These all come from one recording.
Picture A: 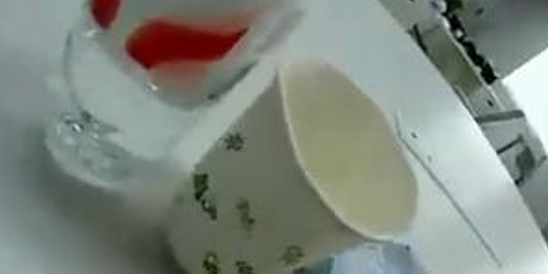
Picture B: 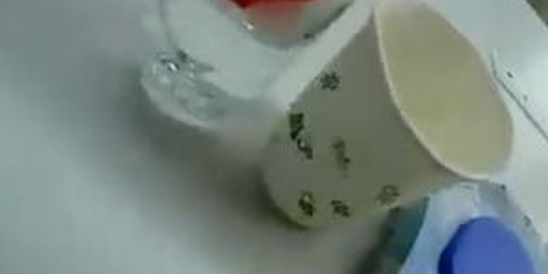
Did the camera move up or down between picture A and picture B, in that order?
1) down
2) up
1) down
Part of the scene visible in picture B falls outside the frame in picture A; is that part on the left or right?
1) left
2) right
1) left
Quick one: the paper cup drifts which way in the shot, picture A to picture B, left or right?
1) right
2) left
1) right
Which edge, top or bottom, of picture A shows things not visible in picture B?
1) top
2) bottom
1) top
